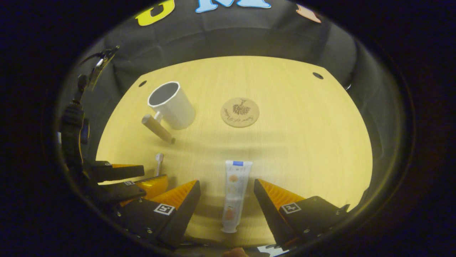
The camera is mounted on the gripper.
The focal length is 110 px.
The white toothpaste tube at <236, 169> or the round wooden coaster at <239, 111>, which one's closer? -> white toothpaste tube
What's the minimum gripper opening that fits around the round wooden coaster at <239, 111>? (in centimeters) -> 9
